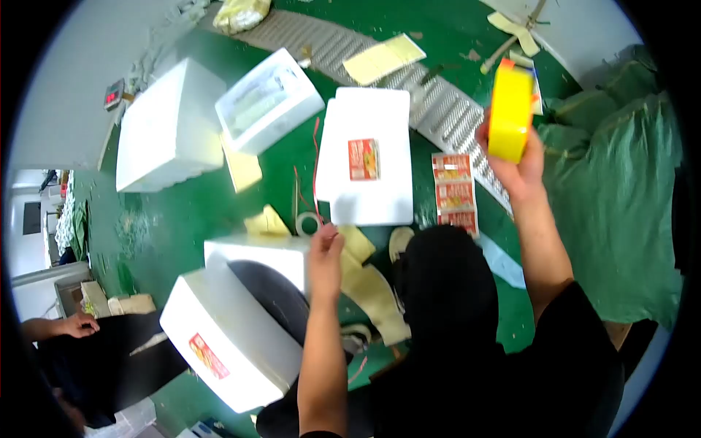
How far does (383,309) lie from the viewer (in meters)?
0.73

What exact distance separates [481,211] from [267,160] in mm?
827

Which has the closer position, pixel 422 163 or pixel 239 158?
pixel 422 163

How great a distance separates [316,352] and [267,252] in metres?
0.32

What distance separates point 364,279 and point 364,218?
204 millimetres

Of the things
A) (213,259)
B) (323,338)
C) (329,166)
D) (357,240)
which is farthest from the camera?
(357,240)

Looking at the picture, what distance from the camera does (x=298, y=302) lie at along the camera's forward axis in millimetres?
519

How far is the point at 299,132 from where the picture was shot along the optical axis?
0.79 m

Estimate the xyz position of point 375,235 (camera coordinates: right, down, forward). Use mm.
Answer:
(95, 55, 774)

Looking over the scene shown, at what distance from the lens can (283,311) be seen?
53.1 centimetres

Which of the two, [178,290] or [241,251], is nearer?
[178,290]

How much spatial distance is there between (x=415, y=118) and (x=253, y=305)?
2.552 ft

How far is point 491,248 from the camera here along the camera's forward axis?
0.70 metres

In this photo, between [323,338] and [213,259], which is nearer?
[323,338]

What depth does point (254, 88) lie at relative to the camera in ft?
2.13

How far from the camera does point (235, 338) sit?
467 millimetres

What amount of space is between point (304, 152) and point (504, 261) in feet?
2.80

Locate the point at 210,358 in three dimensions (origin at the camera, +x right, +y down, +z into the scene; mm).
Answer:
(-333, 337, 387)

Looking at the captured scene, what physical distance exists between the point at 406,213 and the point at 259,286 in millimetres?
482

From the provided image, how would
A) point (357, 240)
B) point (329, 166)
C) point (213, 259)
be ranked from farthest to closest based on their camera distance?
point (357, 240) > point (329, 166) > point (213, 259)

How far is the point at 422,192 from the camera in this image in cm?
73.1

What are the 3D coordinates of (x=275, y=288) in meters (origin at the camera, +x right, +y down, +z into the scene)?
(-0.188, 0.180, 0.541)

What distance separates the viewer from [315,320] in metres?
0.36
